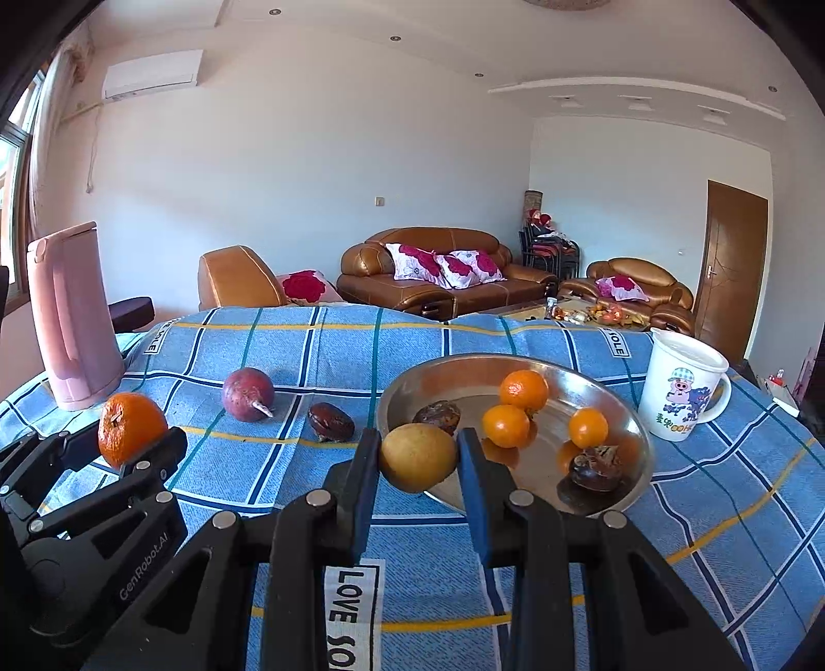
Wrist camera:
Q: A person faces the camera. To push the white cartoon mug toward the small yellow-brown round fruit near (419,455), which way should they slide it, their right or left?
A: right
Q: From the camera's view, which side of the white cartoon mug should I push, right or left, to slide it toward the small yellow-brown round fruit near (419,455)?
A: right
